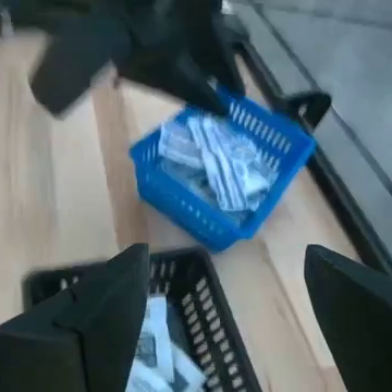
| the black basket @ (194,294) depth value (m) | 0.24 |
| the spot at pixel (126,273) camera range (m) | 0.08 |
| farther item, the spot at pixel (158,279) vs the spot at pixel (286,58) | spot at pixel (286,58) |
| estimated depth of the spot at pixel (252,271) (m) | 0.30 |
| the spot at pixel (152,337) z distance from camera (m) | 0.23 |
| camera depth of the spot at pixel (295,264) (m) | 0.32 |
